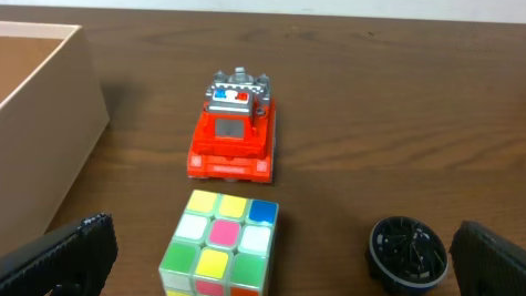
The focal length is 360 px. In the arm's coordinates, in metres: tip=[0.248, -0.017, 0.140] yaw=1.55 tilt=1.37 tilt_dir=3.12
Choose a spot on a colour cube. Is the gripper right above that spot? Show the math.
Colour cube: pixel (219, 251)
Where the gripper would land: below the picture
Offset right in the picture ~ -0.032 m
Offset up in the picture ~ 0.057 m
Picture right, in the arm's axes = (cos(yaw), sin(yaw)) = (cos(1.55), sin(1.55)) = (0.021, 1.000)
Picture up, in the arm's axes = (-sin(yaw), cos(yaw)) = (-1.000, 0.021)
Move = offset right * picture right + offset up * picture up = -0.032 * (0.021, 1.000) + 0.057 * (-1.000, 0.021) = (-0.058, -0.031) m
New position = tip + move = (0.248, -0.017) + (-0.058, -0.031) = (0.190, -0.048) m
Distance to move = sqrt((-0.058)**2 + (-0.031)**2) = 0.066 m
Lined up (within 0.02 m)? 0.066 >= 0.02, so no
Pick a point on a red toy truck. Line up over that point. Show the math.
Red toy truck: pixel (234, 129)
Where the gripper would land: below the picture
Offset right in the picture ~ -0.036 m
Offset up in the picture ~ 0.164 m
Picture right, in the arm's axes = (cos(yaw), sin(yaw)) = (cos(1.55), sin(1.55)) = (0.021, 1.000)
Picture up, in the arm's axes = (-sin(yaw), cos(yaw)) = (-1.000, 0.021)
Move = offset right * picture right + offset up * picture up = -0.036 * (0.021, 1.000) + 0.164 * (-1.000, 0.021) = (-0.165, -0.033) m
New position = tip + move = (0.248, -0.017) + (-0.165, -0.033) = (0.083, -0.050) m
Distance to move = sqrt((-0.165)**2 + (-0.033)**2) = 0.168 m
Lined up before the move (within 0.02 m)? 0.168 >= 0.02, so no
